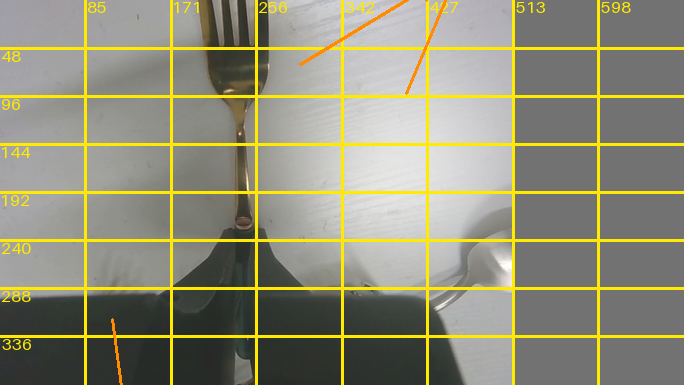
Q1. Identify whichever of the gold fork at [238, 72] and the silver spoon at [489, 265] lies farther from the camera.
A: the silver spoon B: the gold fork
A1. A

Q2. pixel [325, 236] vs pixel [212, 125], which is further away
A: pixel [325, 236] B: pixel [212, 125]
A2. A

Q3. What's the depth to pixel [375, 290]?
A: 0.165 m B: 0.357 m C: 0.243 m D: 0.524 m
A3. A

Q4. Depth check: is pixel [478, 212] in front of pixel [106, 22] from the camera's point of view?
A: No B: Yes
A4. A

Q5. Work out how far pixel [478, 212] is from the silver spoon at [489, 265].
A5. 0.024 m

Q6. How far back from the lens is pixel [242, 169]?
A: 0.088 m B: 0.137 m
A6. B

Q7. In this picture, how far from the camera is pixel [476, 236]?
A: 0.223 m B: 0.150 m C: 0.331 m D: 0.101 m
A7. B

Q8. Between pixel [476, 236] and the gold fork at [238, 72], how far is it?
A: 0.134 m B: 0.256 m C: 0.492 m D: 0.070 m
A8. A

